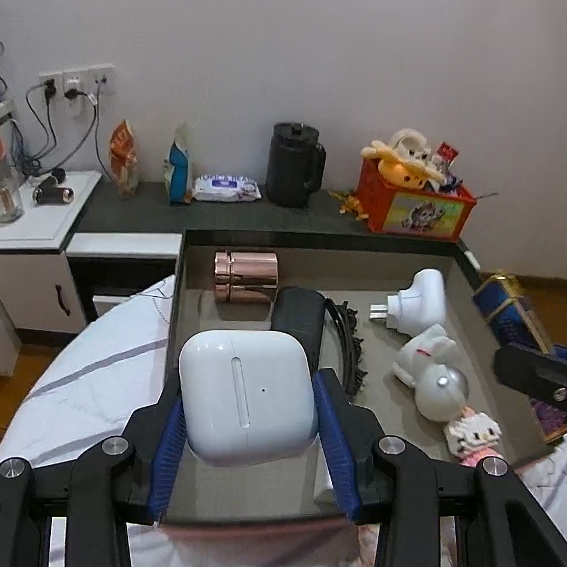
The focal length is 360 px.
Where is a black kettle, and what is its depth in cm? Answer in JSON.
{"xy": [298, 155], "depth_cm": 90.7}
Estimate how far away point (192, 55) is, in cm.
83.2
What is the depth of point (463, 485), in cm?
6.2
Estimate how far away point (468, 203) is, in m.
0.904
